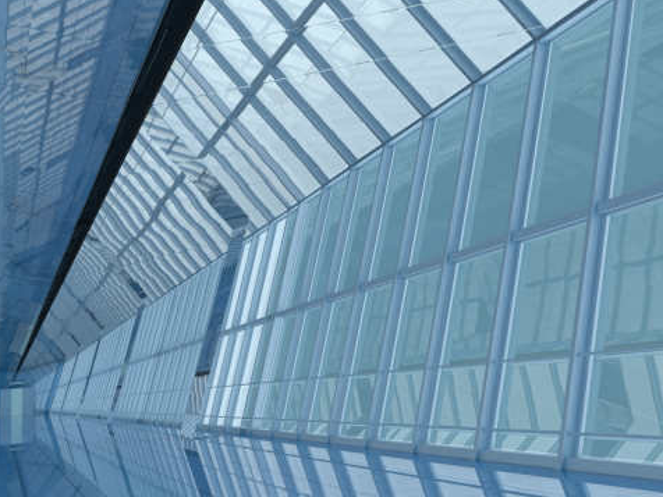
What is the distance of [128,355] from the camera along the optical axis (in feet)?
144

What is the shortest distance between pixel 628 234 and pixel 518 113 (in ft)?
16.4

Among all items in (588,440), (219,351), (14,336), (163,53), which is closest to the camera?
(163,53)

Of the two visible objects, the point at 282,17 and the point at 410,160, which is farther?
the point at 410,160

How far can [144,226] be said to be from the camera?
2189 centimetres

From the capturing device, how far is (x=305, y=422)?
20546 millimetres

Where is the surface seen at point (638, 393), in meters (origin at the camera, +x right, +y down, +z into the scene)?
(8.84, 3.98, 35.84)

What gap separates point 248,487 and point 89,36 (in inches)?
174

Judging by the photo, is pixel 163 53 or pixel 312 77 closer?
pixel 163 53

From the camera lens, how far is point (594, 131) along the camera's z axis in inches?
1521

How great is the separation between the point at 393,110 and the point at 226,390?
1031 cm

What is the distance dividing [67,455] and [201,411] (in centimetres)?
433

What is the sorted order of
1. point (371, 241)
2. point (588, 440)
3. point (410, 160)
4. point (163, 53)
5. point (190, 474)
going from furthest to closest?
point (410, 160) > point (588, 440) > point (371, 241) > point (190, 474) > point (163, 53)

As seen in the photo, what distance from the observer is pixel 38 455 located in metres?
21.5

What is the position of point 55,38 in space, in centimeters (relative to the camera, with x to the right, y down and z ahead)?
(-229, -172, 963)

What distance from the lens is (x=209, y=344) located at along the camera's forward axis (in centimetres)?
2583

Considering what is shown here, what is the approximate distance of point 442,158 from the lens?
36268mm

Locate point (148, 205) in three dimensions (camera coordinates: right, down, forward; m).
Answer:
(-2.93, -0.72, 19.14)

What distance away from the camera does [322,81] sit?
41.7ft

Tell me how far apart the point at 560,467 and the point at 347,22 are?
4.25 metres

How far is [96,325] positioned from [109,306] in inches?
490

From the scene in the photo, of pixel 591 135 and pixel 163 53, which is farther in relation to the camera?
pixel 591 135

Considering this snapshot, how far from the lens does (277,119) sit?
14306 millimetres
